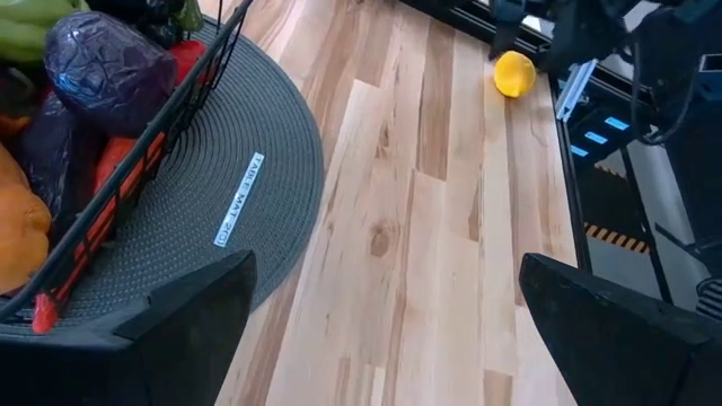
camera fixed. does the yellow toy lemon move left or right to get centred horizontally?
left

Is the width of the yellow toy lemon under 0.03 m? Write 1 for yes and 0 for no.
0

